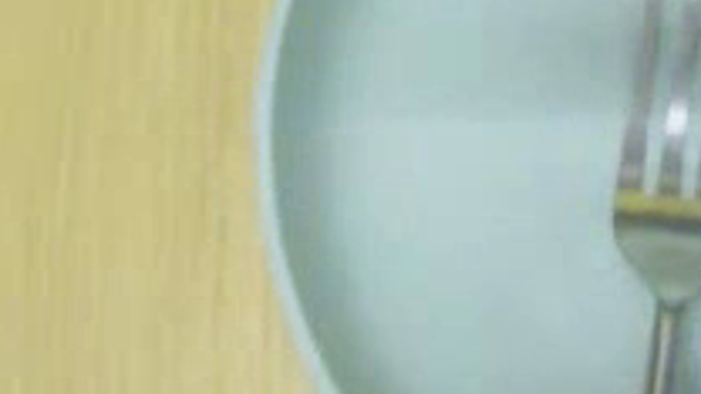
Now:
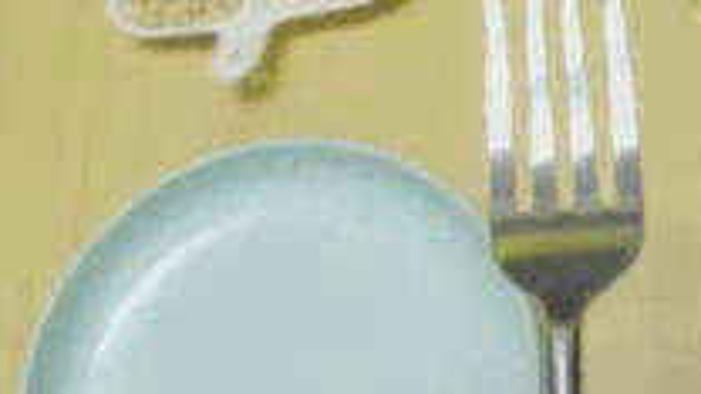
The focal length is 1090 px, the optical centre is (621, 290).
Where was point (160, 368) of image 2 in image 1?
[595, 22]
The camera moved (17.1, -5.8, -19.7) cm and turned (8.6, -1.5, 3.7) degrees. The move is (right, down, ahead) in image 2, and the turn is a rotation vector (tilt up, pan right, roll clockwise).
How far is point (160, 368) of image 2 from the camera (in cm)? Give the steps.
Same point in image 1: (595, 22)
Lens distortion: too large to triangulate
Estimated depth ≈ 38.3 cm
